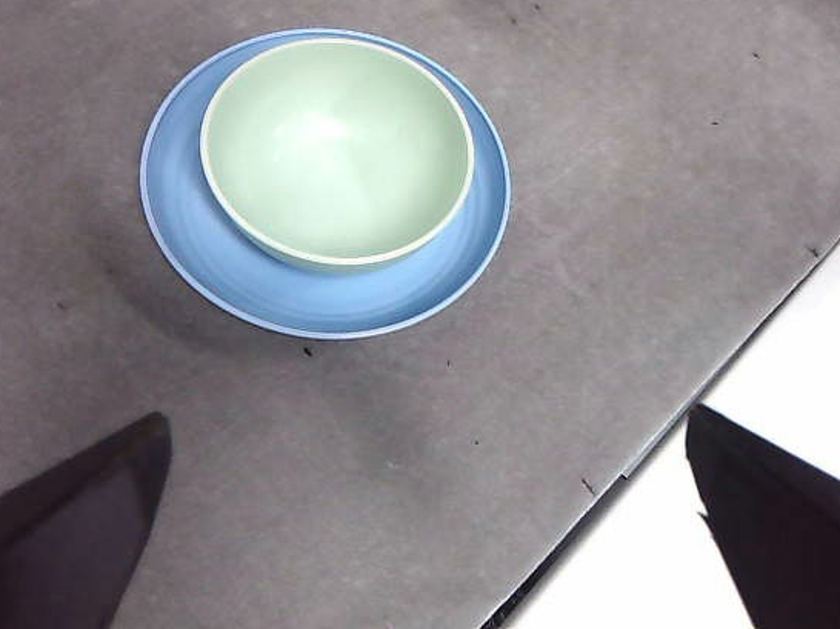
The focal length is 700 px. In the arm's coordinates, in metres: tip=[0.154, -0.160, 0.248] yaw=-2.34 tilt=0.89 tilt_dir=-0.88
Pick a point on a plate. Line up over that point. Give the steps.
Plate: pixel (343, 303)
Going straight down, the gripper lands at: (372, 577)
Offset right in the picture ≈ -0.021 m
Offset up in the picture ≈ 0.130 m
Picture right, in the arm's axes = (cos(yaw), sin(yaw)) = (cos(-2.34), sin(-2.34)) = (-0.696, -0.718)
Picture up, in the arm's axes = (-sin(yaw), cos(yaw)) = (0.718, -0.696)
Move = offset right × picture right + offset up × picture up = -0.021 × (-0.696, -0.718) + 0.130 × (0.718, -0.696) = (0.108, -0.075) m
Target = tip + move = (0.154, -0.160) + (0.108, -0.075) = (0.262, -0.235) m
Distance to move = √(0.108² + (-0.075)²) = 0.131 m
Already lined up (within 0.02 m)? 0.131 ≥ 0.02, so no
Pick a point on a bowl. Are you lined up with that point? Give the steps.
Bowl: pixel (337, 145)
Going straight down, the gripper lands at: (372, 577)
Offset right in the picture ≈ -0.030 m
Offset up in the picture ≈ 0.232 m
Picture right, in the arm's axes = (cos(yaw), sin(yaw)) = (cos(-2.34), sin(-2.34)) = (-0.696, -0.718)
Picture up, in the arm's axes = (-sin(yaw), cos(yaw)) = (0.718, -0.696)
Move = offset right × picture right + offset up × picture up = -0.030 × (-0.696, -0.718) + 0.232 × (0.718, -0.696) = (0.187, -0.140) m
Target = tip + move = (0.154, -0.160) + (0.187, -0.140) = (0.341, -0.300) m
Distance to move = √(0.187² + (-0.140)²) = 0.234 m
Lined up (within 0.02 m)? 0.234 ≥ 0.02, so no
